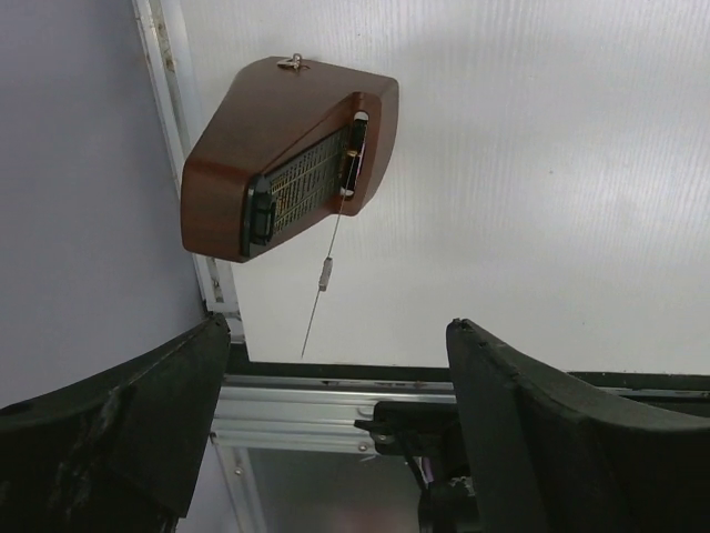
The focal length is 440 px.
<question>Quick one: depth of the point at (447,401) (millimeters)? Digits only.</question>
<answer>444</answer>
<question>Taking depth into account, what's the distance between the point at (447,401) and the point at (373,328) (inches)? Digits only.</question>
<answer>4.5</answer>
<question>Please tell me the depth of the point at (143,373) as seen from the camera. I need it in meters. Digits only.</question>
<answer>0.092</answer>
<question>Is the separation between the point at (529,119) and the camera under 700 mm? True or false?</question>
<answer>True</answer>
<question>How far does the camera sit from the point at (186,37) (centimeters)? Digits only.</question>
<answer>32.5</answer>
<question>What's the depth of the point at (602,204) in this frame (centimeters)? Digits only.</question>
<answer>33.7</answer>
